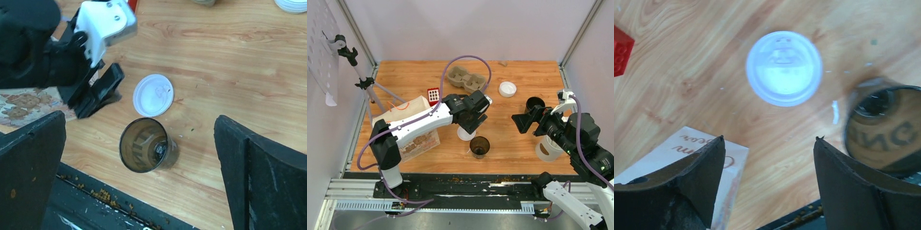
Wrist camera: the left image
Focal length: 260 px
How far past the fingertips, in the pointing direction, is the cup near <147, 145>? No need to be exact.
14 cm
